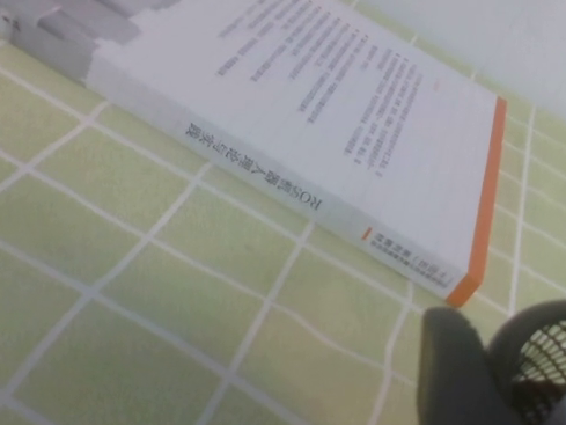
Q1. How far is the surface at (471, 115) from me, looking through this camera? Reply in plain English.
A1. The estimated depth of the surface at (471, 115) from the camera is 391 mm.

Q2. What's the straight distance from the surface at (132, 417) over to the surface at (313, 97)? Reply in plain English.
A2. The surface at (313, 97) lies at a distance from the surface at (132, 417) of about 186 mm.

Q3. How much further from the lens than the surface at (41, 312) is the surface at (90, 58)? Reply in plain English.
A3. The range offset of the surface at (90, 58) beyond the surface at (41, 312) is 82 mm.

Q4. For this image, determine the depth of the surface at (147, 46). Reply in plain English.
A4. In this image, the depth of the surface at (147, 46) is roughly 303 mm.

